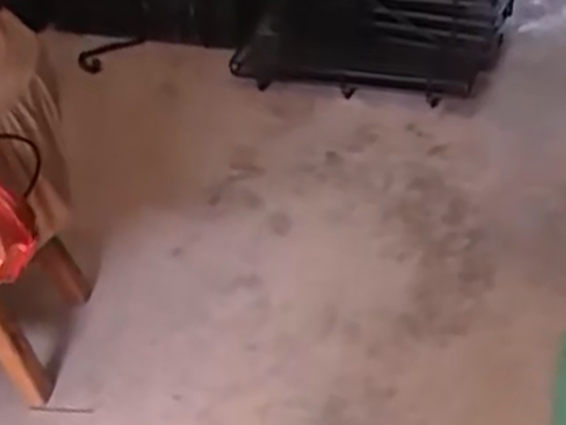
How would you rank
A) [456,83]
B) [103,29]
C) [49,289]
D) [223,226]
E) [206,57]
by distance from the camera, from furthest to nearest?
1. [103,29]
2. [206,57]
3. [456,83]
4. [223,226]
5. [49,289]

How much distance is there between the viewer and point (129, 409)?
4.716 ft

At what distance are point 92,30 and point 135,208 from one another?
1149mm

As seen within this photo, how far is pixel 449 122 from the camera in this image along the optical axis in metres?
2.095

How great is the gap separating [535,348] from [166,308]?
2.283 feet

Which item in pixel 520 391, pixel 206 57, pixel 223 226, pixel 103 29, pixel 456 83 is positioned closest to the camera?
pixel 520 391

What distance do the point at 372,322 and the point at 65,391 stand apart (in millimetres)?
558

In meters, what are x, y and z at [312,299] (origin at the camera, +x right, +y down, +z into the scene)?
(0.059, 0.171, 1.650)

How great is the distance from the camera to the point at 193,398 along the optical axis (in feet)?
4.855

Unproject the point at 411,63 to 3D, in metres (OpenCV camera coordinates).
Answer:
(0.345, -0.398, 2.261)

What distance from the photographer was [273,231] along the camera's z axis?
1.758 m

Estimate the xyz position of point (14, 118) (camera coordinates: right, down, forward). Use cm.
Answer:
(-40.9, -14.2, 129.8)

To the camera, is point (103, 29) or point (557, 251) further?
point (103, 29)

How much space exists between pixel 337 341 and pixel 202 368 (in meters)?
0.244

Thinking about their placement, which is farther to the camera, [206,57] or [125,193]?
[206,57]

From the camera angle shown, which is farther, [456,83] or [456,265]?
[456,83]

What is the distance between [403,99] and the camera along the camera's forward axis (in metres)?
2.217

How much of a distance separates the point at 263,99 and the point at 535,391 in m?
1.207

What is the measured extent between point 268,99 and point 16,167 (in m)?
1.095

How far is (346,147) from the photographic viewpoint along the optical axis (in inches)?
82.73

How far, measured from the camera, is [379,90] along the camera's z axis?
2237 mm

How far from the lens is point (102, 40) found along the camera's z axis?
263.9 cm

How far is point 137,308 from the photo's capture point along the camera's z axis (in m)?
1.666
